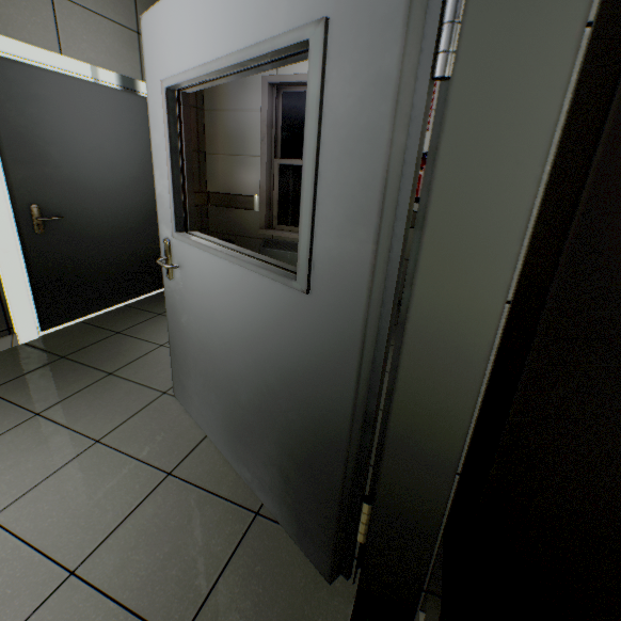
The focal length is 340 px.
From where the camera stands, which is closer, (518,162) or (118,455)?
(518,162)

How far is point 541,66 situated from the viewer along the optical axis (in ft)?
2.00

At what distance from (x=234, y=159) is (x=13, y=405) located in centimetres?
342

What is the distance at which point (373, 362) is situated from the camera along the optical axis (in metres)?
0.98

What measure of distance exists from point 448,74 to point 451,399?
0.73 m

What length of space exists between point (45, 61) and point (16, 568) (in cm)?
323

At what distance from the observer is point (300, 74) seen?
363 centimetres

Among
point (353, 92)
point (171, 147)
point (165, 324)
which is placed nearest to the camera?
point (353, 92)

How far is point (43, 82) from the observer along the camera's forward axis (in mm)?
2525

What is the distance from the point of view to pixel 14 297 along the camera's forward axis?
2.63 m

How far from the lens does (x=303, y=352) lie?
1110 mm

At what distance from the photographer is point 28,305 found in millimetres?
2741

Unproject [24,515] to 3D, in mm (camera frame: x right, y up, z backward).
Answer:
(-1230, -881, -1454)

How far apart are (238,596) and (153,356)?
74.7 inches

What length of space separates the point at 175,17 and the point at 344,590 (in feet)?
7.39

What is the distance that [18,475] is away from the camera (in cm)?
163

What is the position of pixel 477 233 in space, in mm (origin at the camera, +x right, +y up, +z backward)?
(356, 166, -734)

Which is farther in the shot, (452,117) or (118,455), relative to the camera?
(118,455)

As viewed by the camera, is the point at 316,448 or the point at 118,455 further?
the point at 118,455

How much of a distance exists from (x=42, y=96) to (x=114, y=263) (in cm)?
146

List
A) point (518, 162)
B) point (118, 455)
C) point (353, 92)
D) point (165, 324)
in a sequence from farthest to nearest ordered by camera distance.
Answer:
point (165, 324)
point (118, 455)
point (353, 92)
point (518, 162)

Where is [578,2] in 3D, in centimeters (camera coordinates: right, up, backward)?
(45, 51, -57)

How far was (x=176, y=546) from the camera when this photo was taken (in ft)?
4.56
